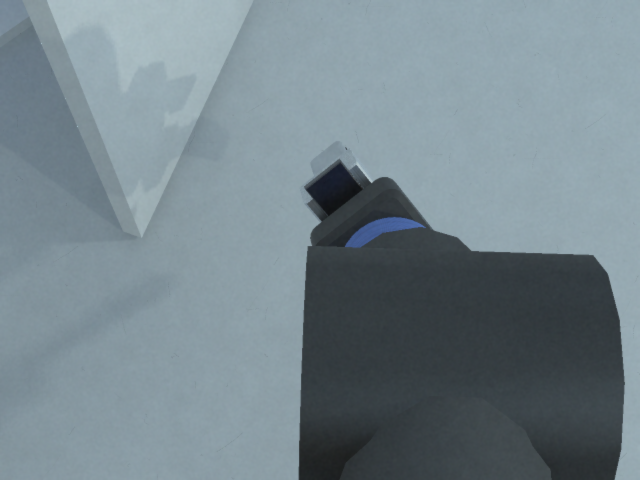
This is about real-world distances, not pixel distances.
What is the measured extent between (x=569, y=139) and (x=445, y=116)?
9.1 cm

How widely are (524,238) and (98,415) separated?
31.1 cm

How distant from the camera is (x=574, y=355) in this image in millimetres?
328

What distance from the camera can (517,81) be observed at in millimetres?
764

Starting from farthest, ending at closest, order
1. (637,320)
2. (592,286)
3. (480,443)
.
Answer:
1. (637,320)
2. (592,286)
3. (480,443)

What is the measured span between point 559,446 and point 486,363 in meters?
0.035

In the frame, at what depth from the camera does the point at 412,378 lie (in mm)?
325

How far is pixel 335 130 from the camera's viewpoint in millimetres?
748

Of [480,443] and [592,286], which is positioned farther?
[592,286]

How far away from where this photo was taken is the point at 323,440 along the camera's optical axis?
32.7cm

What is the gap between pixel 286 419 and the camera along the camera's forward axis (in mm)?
667

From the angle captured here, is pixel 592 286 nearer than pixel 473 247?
Yes

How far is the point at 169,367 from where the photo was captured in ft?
2.229

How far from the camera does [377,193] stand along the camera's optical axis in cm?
48.3

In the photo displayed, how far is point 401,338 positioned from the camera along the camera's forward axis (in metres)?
0.330

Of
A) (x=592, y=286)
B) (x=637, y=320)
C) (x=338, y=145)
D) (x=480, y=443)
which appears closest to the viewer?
(x=480, y=443)

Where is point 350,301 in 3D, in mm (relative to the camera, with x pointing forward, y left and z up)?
(336, -10, -20)

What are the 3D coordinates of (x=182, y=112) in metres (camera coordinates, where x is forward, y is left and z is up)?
(0.706, 0.094, 0.087)

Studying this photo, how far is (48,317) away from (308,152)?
214mm

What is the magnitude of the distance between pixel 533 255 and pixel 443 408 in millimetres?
74

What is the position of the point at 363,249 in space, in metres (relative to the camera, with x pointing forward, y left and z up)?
(0.367, -0.015, -0.003)

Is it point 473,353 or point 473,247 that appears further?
point 473,247

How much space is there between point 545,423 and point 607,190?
43.6 centimetres
